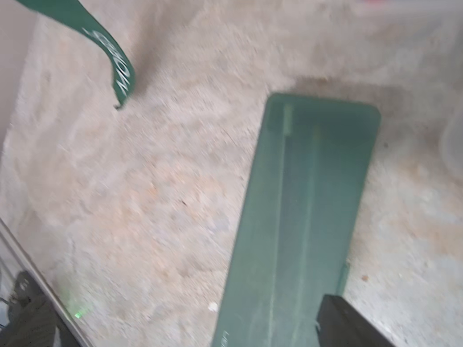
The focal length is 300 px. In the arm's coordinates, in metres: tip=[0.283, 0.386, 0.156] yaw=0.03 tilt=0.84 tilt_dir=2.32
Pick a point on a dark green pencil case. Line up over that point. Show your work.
Dark green pencil case: at (294, 234)
Spot straight below the gripper: (304, 237)
Offset right in the image ~ -0.007 m
Offset up in the image ~ 0.001 m
Image right, in the arm's axes = (cos(yaw), sin(yaw)) = (cos(0.03), sin(0.03)) = (1.000, 0.030)
Image up, in the arm's axes = (-sin(yaw), cos(yaw)) = (-0.030, 1.000)
Move = offset right * image right + offset up * image up = -0.007 * (1.000, 0.030) + 0.001 * (-0.030, 1.000) = (-0.007, 0.001) m
New position = tip + move = (0.283, 0.386) + (-0.007, 0.001) = (0.276, 0.387) m
Length of the move = sqrt((-0.007)**2 + 0.001**2) = 0.007 m
Already lined up (within 0.02 m)? 0.007 < 0.02, so yes
